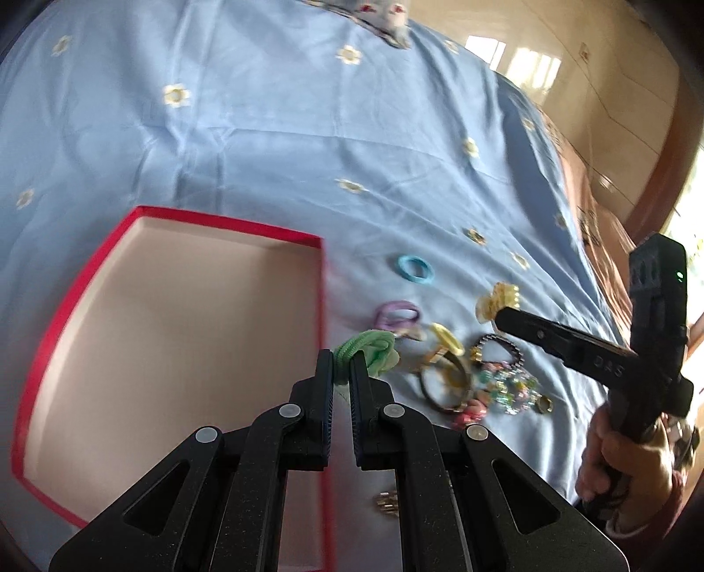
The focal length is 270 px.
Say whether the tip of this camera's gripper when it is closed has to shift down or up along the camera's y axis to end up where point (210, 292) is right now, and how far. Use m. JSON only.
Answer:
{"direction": "up", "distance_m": 0.033}

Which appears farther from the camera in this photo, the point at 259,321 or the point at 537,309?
the point at 537,309

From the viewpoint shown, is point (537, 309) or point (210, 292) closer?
point (210, 292)

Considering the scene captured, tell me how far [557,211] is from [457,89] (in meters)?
0.395

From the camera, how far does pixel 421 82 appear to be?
0.436 meters

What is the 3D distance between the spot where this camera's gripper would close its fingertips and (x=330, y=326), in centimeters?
10.2

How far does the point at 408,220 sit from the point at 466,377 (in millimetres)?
233

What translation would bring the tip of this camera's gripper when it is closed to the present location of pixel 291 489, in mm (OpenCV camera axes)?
(-30, 89, 3)

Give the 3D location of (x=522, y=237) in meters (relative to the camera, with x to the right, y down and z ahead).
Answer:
(0.432, -0.124, 0.528)

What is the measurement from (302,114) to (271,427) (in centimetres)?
47.3

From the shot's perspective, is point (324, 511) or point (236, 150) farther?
point (236, 150)

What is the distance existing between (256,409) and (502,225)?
60.1 cm

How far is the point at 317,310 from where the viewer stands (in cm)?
23.3

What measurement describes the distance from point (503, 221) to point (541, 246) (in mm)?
128

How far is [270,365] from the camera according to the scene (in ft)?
0.624

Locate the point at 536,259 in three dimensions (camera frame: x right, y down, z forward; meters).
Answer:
(0.450, -0.071, 0.502)

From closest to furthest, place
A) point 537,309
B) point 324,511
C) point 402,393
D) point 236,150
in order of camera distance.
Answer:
point 324,511
point 402,393
point 537,309
point 236,150

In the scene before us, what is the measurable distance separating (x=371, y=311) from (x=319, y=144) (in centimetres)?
31.8

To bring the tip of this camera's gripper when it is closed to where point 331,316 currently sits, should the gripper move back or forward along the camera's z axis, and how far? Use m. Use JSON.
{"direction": "forward", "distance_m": 0.110}

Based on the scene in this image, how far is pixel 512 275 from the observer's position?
348mm

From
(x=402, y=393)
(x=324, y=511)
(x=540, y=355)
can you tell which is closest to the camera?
(x=324, y=511)

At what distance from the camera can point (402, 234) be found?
337mm

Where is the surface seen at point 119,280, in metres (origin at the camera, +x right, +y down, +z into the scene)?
(-0.203, -0.009, 0.189)

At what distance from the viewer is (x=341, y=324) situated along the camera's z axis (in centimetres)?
23.7

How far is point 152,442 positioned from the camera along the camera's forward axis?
0.403 ft

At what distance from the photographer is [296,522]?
0.119 metres

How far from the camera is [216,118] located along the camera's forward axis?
33.3 cm
